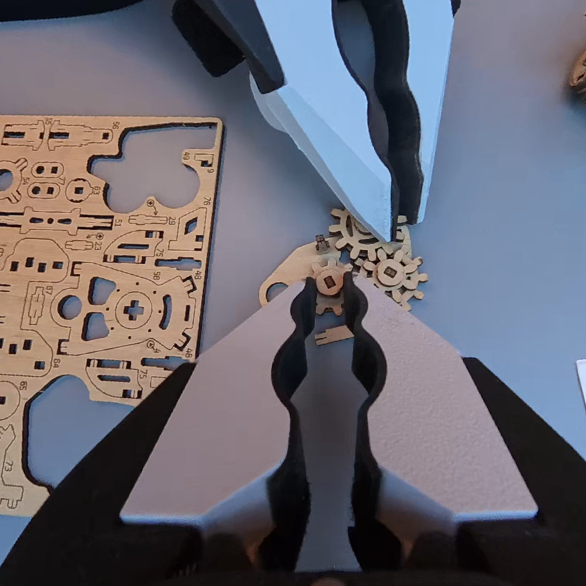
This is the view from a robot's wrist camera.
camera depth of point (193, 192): 18.5 cm.
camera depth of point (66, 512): 6.7 cm.
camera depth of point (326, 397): 15.5 cm.
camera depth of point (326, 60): 11.8 cm.
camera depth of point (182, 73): 19.9 cm.
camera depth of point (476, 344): 14.9 cm.
